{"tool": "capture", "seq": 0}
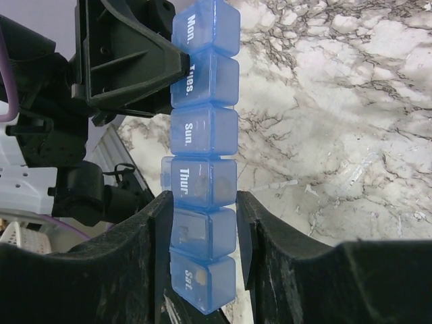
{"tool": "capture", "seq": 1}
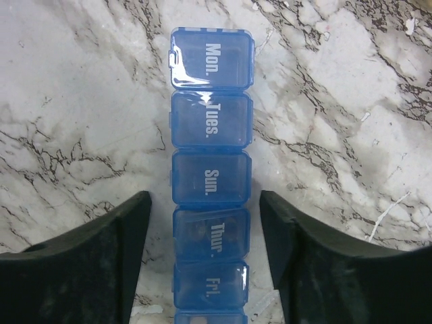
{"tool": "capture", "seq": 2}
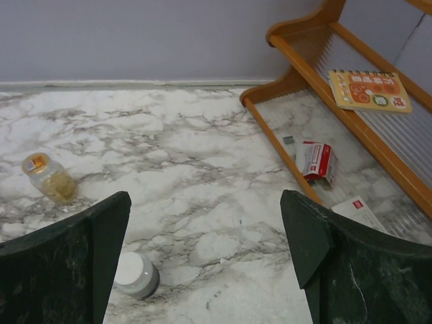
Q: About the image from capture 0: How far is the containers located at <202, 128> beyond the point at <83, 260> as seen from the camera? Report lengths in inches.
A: Along the optical axis, the containers located at <202, 128> is offset behind the point at <83, 260> by 3.5 inches.
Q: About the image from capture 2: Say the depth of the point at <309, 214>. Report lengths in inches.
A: The camera sees the point at <309, 214> at a depth of 4.1 inches.
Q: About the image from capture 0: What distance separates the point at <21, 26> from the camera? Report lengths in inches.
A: The point at <21, 26> has a depth from the camera of 9.0 inches.
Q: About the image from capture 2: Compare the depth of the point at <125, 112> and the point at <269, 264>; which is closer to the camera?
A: Depth-wise, of the point at <125, 112> and the point at <269, 264>, the nearer is the point at <269, 264>.
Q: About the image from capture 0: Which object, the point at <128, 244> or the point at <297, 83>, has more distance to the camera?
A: Of the pair the point at <128, 244> and the point at <297, 83>, the one farther out is the point at <297, 83>.
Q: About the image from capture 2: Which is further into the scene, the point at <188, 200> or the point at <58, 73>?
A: Comparing the point at <188, 200> with the point at <58, 73>, the object at greater depth is the point at <58, 73>.
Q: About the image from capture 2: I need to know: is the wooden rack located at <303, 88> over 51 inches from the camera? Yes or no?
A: no
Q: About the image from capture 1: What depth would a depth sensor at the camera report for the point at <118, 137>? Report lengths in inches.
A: The point at <118, 137> sits 5.9 inches from the camera.
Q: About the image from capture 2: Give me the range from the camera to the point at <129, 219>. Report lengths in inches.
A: The point at <129, 219> appears at a camera distance of 17.4 inches.
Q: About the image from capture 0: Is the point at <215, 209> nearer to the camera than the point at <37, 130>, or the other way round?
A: For the point at <37, 130> versus the point at <215, 209>, closer to the camera is the point at <215, 209>.
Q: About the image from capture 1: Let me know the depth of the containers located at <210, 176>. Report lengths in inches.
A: The distance from the camera to the containers located at <210, 176> is 5.1 inches.
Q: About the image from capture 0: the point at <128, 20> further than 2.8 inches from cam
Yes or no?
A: yes
